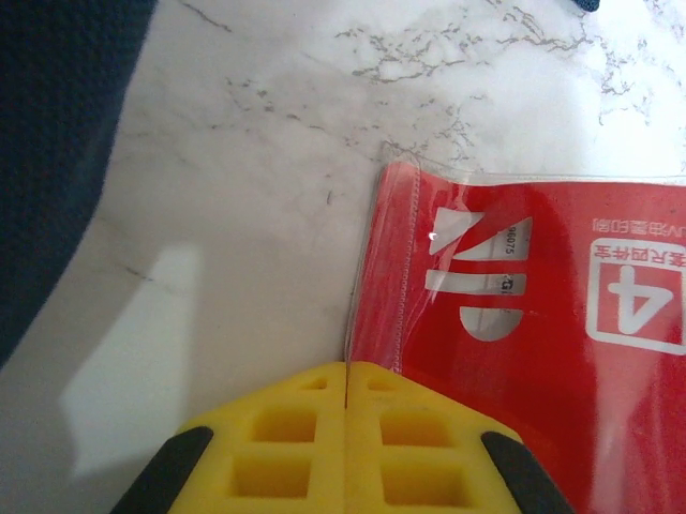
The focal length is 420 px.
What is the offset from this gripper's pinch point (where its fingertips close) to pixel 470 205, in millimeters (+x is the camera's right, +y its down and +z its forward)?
(32, -42, 12)

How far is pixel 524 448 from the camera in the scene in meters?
0.060

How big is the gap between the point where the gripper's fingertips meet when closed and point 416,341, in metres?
0.020

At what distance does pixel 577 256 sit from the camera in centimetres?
8.7

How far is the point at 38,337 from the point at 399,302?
0.228 ft

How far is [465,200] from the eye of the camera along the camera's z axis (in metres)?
0.108

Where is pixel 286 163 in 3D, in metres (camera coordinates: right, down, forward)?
(-0.011, -0.018, 0.082)

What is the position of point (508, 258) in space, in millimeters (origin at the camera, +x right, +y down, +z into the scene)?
(38, 1, 95)

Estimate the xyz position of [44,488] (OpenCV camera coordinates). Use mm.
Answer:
(-45, 36, 63)

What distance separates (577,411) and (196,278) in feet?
0.245

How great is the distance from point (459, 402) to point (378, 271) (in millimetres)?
33

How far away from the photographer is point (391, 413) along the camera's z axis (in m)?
0.071

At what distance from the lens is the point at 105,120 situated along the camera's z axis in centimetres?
6.3

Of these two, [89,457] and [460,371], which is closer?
[89,457]

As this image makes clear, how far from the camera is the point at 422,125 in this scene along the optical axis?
102 millimetres

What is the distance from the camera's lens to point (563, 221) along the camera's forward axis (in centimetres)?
9.1

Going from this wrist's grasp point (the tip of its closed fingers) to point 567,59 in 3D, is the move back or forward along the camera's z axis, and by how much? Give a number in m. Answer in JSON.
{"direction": "forward", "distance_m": 0.042}

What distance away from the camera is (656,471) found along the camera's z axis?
7.3 cm

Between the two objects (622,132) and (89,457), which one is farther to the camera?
(622,132)

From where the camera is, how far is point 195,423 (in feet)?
0.216

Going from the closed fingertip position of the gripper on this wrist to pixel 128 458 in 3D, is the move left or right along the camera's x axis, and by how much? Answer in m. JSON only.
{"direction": "left", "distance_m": 0.037}

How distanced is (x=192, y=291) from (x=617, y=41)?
17.7 cm

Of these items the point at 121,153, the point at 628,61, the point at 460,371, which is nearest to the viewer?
the point at 121,153

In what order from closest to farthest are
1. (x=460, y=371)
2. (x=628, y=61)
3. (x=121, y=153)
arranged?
(x=121, y=153) → (x=460, y=371) → (x=628, y=61)

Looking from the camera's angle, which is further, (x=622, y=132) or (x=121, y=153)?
(x=622, y=132)
